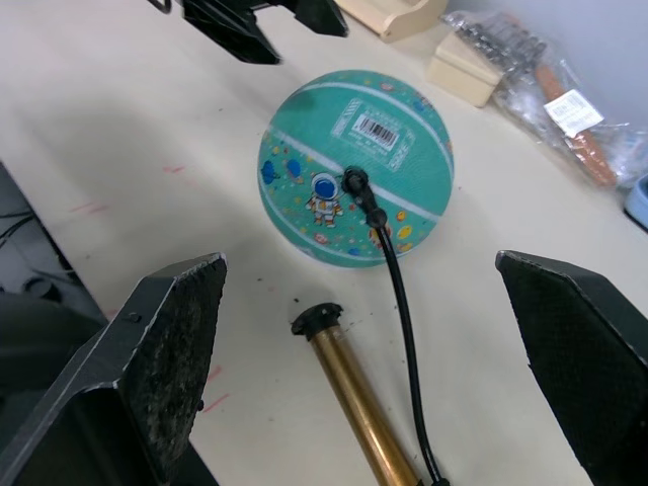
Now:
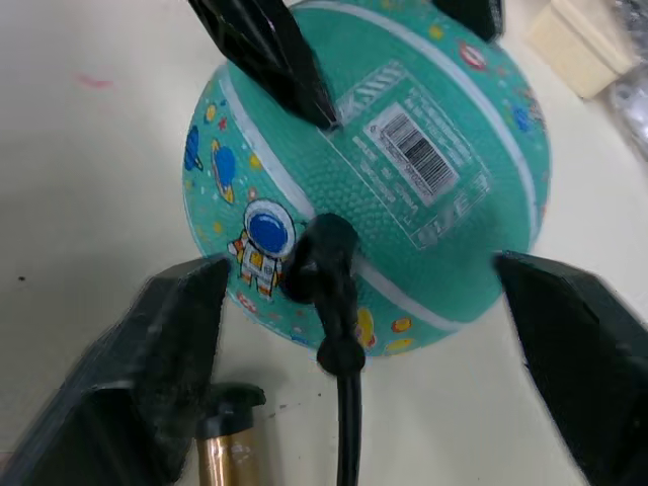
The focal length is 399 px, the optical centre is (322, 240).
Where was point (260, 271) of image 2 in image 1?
[325, 210]
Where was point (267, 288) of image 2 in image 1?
[331, 218]
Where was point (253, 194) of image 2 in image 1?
[313, 173]
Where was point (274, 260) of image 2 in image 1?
[331, 201]
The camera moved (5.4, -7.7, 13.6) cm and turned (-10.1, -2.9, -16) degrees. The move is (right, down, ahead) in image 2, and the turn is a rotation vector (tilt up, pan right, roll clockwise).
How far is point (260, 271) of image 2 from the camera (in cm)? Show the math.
Same point in image 1: (325, 210)
Lens distortion: small
Corrected for the turn = (325, 210) rotated by (10.1, 2.9, 16) degrees = (364, 143)
Shift in y = 143 - 271 = -128 px
Pixels from centre = 143 - 240 = -97 px
Depth = (focal length * move down - pixels from centre * move ahead) / shift = (399 * (-7.7) - (-97) * 13.6) / (-128) = (-3072.3 - (-1319.2)) / (-128) = -1753.1 / (-128) = 13.7 cm
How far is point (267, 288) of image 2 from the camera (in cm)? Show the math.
Same point in image 1: (331, 218)
Lens distortion: small
Corrected for the turn = (331, 218) rotated by (10.1, 2.9, 16) degrees = (367, 153)
Shift in y = 153 - 288 = -135 px
Pixels from centre = 153 - 240 = -87 px
Depth = (focal length * move down - pixels from centre * move ahead) / shift = (399 * (-7.7) - (-87) * 13.6) / (-135) = (-3072.3 - (-1183.2)) / (-135) = -1889.1 / (-135) = 14.0 cm
